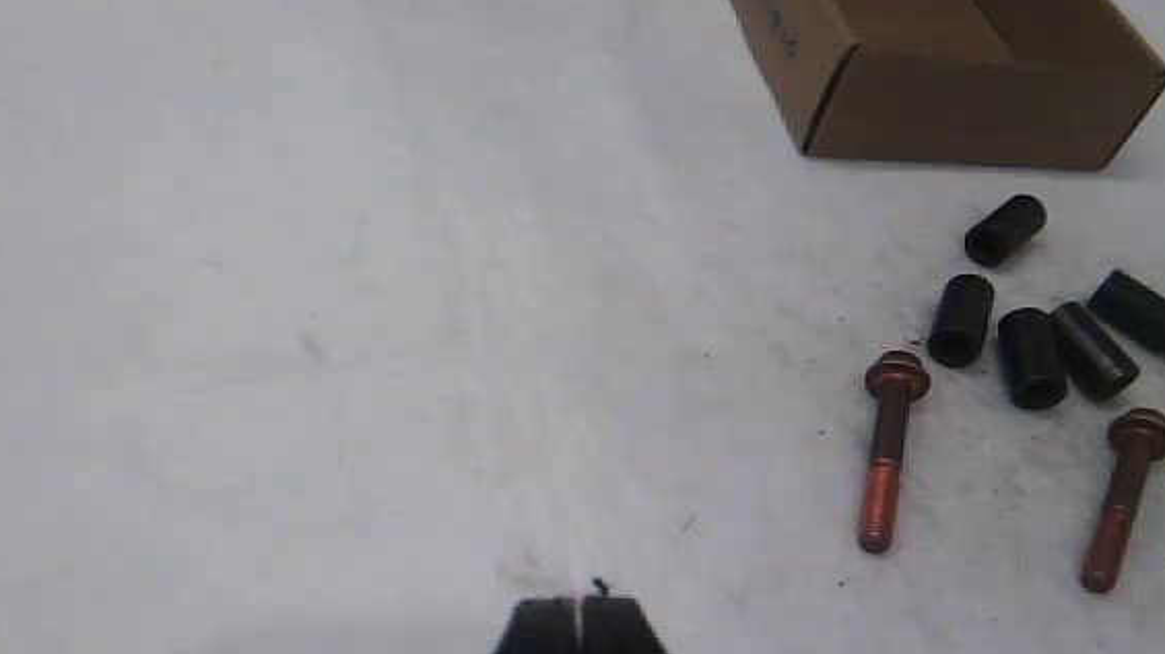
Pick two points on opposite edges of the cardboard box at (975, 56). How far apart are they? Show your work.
Real span ≈ 16.4 cm
Opposite edges: (755, 56), (1157, 56)
Span in pixels = 1157 − 755 = 402 px
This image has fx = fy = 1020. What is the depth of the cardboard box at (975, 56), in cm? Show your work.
Depth = focal length × real span / span in pixels = 1020 × 16.4 / 402 = 41.6 cm
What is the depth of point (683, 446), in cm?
31.2
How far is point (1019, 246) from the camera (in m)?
0.398
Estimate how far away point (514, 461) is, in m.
0.296
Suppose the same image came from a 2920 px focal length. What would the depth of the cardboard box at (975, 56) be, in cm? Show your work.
Depth = focal length × real span / span in pixels = 2920 × 16.4 / 402 = 119.1 cm
